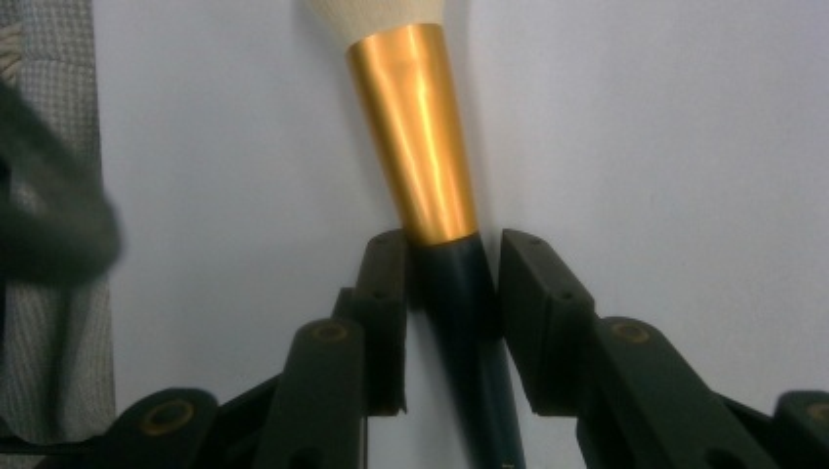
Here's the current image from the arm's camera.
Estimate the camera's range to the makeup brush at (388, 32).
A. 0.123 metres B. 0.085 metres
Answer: B.
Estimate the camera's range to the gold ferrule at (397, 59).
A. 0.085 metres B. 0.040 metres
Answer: A.
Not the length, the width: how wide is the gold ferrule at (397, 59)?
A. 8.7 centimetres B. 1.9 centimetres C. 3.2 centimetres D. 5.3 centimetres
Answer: B.
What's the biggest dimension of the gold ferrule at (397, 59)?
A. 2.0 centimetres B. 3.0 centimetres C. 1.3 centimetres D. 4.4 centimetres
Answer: D.
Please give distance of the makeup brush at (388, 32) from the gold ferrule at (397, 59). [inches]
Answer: 0.2 inches
